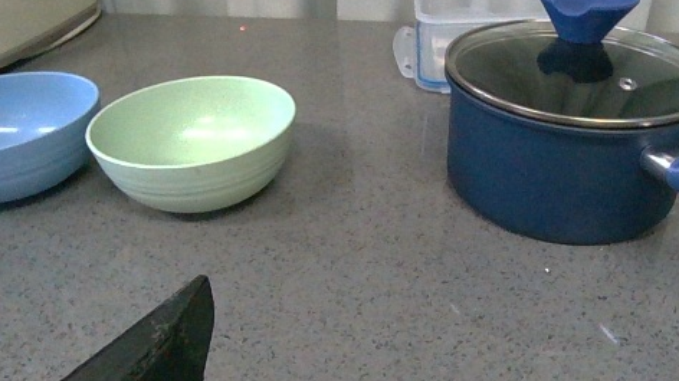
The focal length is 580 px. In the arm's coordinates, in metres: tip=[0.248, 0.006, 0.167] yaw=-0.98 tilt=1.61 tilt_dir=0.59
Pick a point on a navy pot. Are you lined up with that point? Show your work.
Navy pot: pixel (563, 150)
Going straight down, the gripper lands: below the image
Gap right in the image ≈ 0.081 m
Gap up in the image ≈ 0.194 m
Image right, in the arm's axes = (cos(yaw), sin(yaw)) = (cos(-0.98), sin(-0.98)) = (0.557, -0.830)
Image up, in the arm's axes = (-sin(yaw), cos(yaw)) = (0.830, 0.557)
Move = gap right × image right + gap up × image up = 0.081 × (0.557, -0.830) + 0.194 × (0.830, 0.557) = (0.206, 0.041) m
Target = tip + move = (0.248, 0.006) + (0.206, 0.041) = (0.454, 0.047) m
Distance to move = √(0.206² + 0.041²) = 0.210 m
Lined up (within 0.02 m)? 0.210 ≥ 0.02, so no
